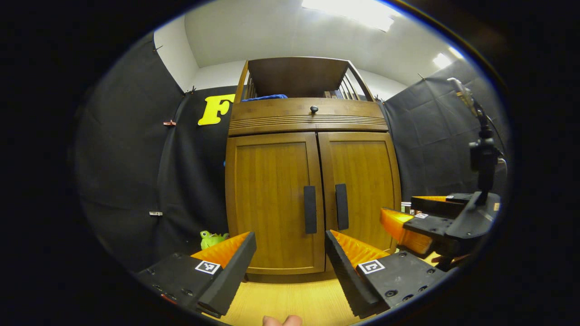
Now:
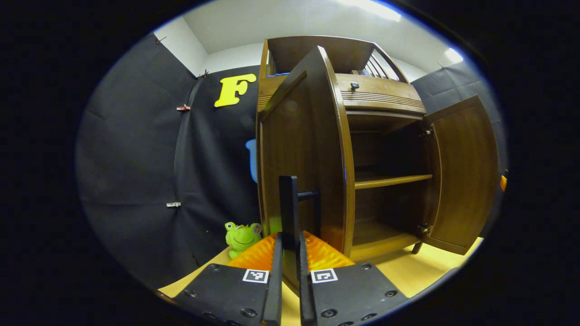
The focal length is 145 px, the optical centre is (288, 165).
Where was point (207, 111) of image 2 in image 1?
[191, 128]
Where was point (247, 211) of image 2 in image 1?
[221, 226]
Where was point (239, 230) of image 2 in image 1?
[213, 238]
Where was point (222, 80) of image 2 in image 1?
[207, 99]
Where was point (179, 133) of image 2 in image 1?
[164, 147]
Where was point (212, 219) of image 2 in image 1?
[191, 231]
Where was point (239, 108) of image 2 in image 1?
[219, 128]
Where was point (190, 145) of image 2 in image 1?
[174, 159]
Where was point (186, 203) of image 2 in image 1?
[168, 214]
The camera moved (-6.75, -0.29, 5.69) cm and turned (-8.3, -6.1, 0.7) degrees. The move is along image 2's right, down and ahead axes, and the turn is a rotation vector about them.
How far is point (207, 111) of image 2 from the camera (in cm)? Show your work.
In image 1: (191, 128)
Lens distortion: too large to triangulate
Depth ≈ 82.1 cm
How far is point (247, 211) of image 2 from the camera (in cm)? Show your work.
In image 1: (221, 226)
Lens distortion: too large to triangulate
Depth ≈ 82.9 cm
